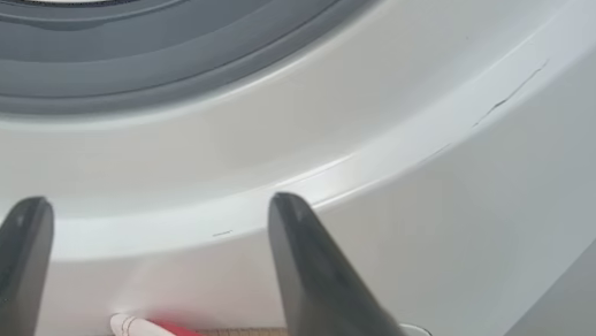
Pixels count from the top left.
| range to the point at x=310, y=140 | 270 millimetres |
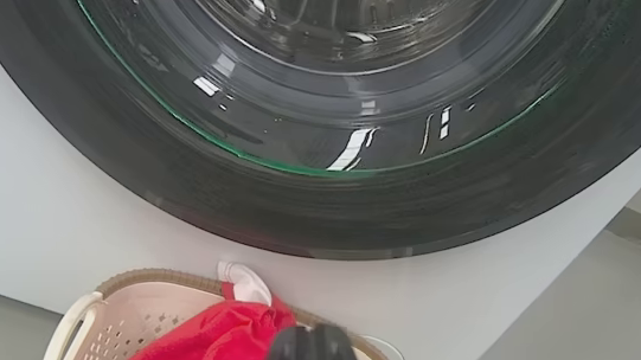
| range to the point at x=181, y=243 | 502 millimetres |
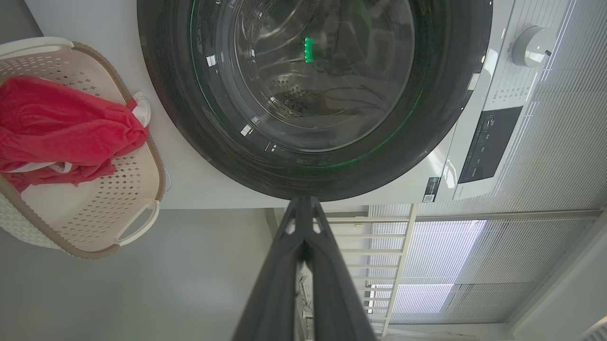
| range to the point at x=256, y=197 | 513 millimetres |
